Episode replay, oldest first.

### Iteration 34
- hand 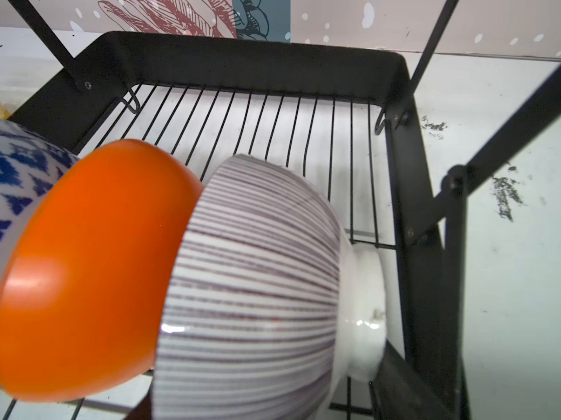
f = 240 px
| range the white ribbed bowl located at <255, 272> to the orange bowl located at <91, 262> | 58 mm |
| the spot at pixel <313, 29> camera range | 355 mm |

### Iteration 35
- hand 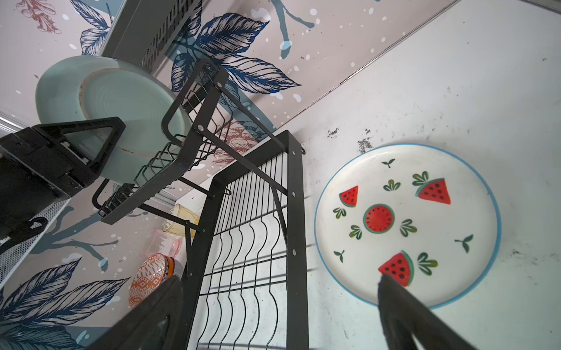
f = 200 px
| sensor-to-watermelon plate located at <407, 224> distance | 244 mm |
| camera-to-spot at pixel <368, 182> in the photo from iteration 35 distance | 307 mm |
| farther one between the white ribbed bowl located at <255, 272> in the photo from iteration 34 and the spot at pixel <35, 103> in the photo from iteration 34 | the spot at pixel <35, 103> in the photo from iteration 34 |
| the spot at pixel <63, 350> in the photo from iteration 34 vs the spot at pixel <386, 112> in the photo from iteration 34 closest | the spot at pixel <63, 350> in the photo from iteration 34 |
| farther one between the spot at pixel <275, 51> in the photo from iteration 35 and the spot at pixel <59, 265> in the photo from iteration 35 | the spot at pixel <59, 265> in the photo from iteration 35 |
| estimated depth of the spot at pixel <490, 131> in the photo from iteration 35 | 251 mm |
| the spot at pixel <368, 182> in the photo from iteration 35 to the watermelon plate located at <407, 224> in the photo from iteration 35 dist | 80 mm |
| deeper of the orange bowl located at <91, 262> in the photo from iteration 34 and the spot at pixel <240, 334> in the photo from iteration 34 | the orange bowl located at <91, 262> in the photo from iteration 34 |
